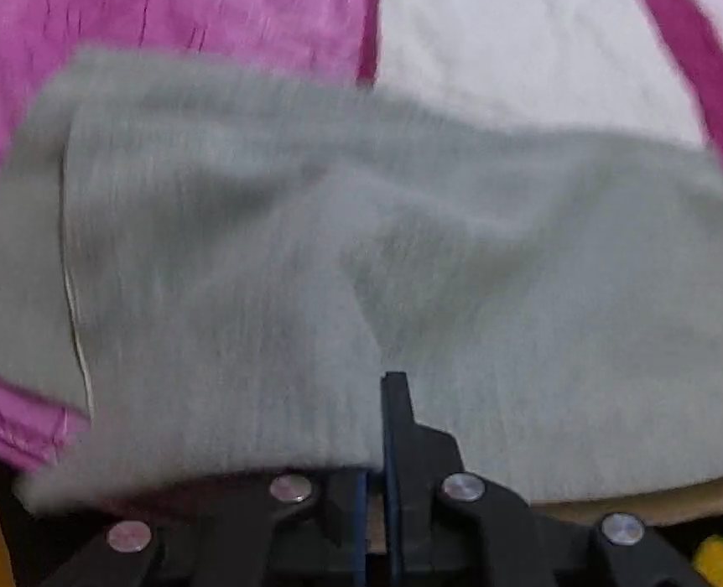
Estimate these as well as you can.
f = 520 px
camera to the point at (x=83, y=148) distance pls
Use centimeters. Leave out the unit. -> 14.0
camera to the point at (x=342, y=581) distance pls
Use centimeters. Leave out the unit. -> 6.8
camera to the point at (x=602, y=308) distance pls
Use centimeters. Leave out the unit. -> 20.2
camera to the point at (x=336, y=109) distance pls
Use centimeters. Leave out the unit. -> 19.3
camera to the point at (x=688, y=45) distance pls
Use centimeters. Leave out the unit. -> 41.8
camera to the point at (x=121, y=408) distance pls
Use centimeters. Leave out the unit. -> 12.4
